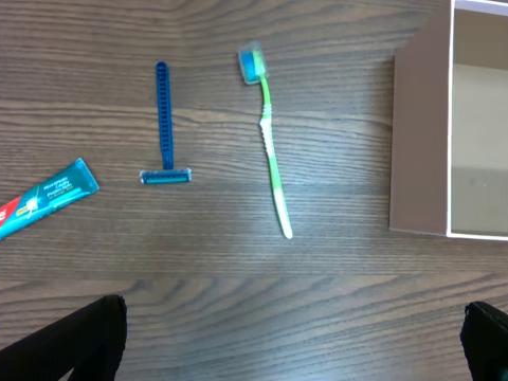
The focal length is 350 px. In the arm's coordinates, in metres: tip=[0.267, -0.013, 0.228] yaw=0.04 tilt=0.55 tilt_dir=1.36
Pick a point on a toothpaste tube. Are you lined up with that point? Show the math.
Toothpaste tube: pixel (30, 206)
Where the gripper would land: (256, 246)
Gap right in the picture ≈ -0.194 m
Gap up in the picture ≈ 0.033 m
Picture right, in the arm's axes = (cos(yaw), sin(yaw)) = (cos(0.04), sin(0.04)) = (0.999, 0.040)
Picture up, in the arm's axes = (-sin(yaw), cos(yaw)) = (-0.040, 0.999)
Move = gap right · picture right + gap up · picture up = -0.194 · (0.999, 0.040) + 0.033 · (-0.040, 0.999) = (-0.195, 0.025) m
Target = tip + move = (0.267, -0.013) + (-0.195, 0.025) = (0.072, 0.012) m
Distance to move = √((-0.195)² + 0.025²) = 0.197 m
Lined up (within 0.02 m)? 0.197 ≥ 0.02, so no
